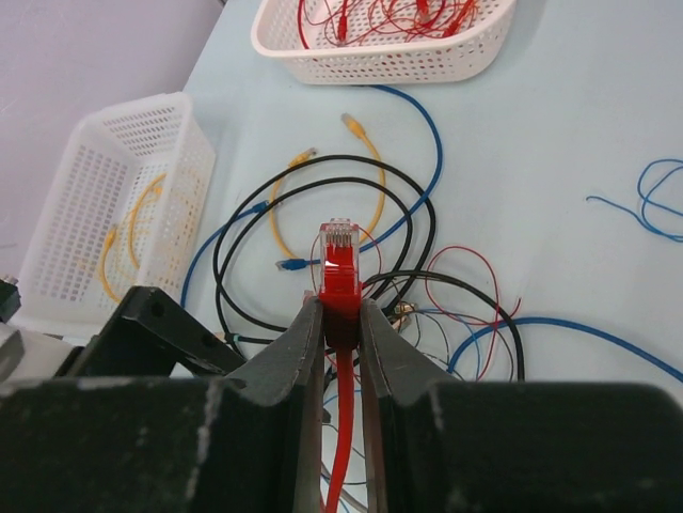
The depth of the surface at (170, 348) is 0.219 m.
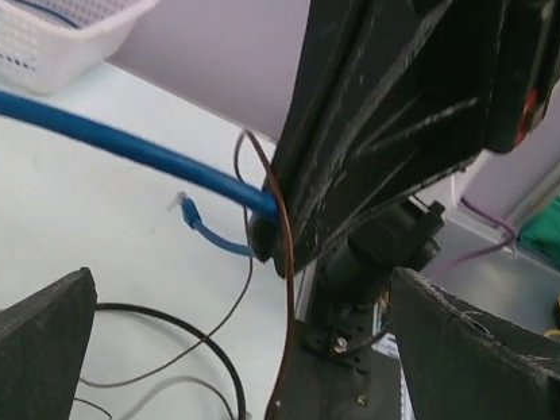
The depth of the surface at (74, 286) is 0.128 m.
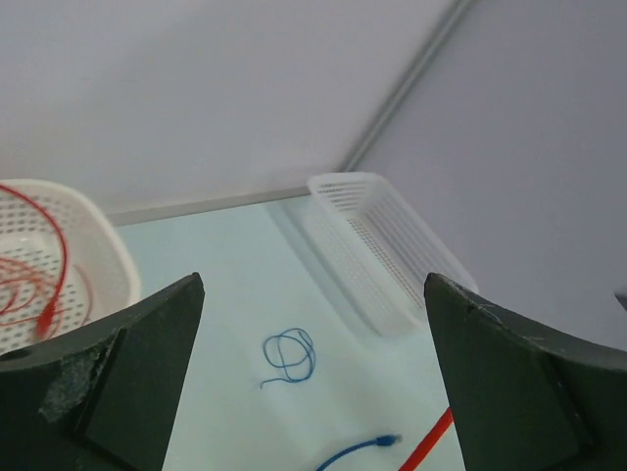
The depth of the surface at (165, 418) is 0.112 m.
